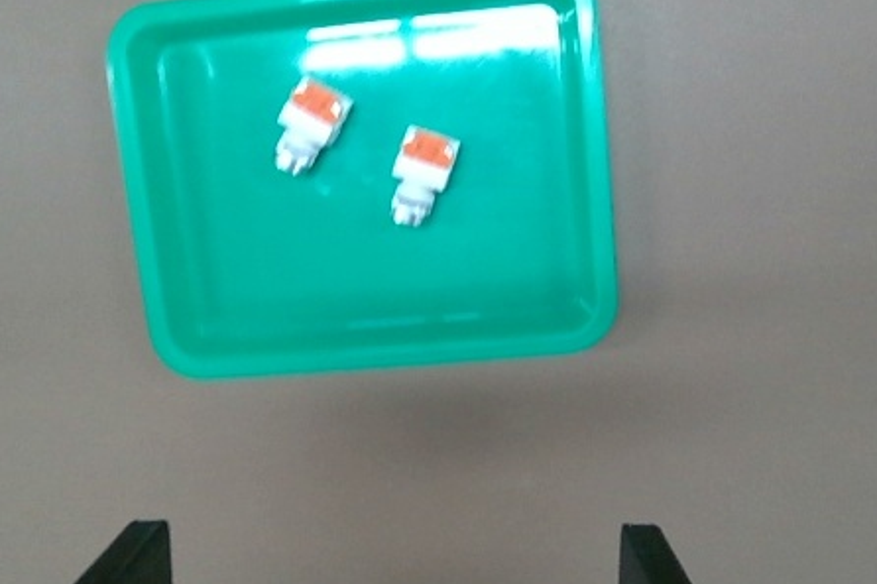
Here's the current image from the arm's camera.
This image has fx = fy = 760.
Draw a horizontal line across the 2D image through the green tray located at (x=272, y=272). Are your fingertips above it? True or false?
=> False.
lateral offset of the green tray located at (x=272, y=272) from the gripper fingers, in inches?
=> Maybe 4.7 inches to the left.
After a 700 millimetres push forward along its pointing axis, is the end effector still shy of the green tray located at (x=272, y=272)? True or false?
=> False
